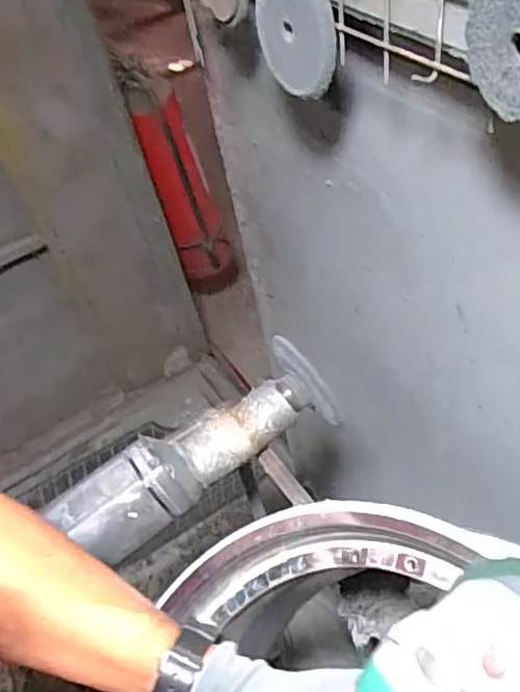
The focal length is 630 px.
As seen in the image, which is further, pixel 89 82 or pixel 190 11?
pixel 89 82

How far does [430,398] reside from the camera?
0.775 meters

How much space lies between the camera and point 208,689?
0.366 m

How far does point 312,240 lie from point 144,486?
393mm

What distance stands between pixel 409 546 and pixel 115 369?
4.142ft

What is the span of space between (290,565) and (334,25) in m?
0.444

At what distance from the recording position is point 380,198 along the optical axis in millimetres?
679

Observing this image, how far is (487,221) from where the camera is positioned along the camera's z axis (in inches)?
22.07

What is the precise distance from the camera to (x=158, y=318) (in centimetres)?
160.0

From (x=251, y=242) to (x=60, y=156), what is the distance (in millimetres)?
520

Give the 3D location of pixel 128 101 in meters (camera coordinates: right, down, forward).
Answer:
(-0.283, -0.535, 1.408)

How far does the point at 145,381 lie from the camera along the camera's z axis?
1.715 meters

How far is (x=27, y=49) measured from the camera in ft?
3.848

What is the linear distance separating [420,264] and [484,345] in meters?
0.113

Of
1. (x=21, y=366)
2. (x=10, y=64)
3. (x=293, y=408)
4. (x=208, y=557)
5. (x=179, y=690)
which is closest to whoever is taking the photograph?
(x=179, y=690)

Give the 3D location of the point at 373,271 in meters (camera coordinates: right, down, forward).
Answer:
(0.139, -0.090, 0.750)

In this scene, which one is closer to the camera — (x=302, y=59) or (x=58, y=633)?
(x=58, y=633)

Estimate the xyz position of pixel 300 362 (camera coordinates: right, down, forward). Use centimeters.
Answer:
(4.8, 1.9, 73.4)

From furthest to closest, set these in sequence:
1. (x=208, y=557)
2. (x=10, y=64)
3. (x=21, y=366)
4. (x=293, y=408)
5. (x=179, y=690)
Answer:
(x=21, y=366)
(x=10, y=64)
(x=293, y=408)
(x=208, y=557)
(x=179, y=690)

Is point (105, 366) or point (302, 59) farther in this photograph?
point (105, 366)

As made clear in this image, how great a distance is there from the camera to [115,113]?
1312mm

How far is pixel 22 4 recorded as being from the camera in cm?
113.6

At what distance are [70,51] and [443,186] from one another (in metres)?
0.917
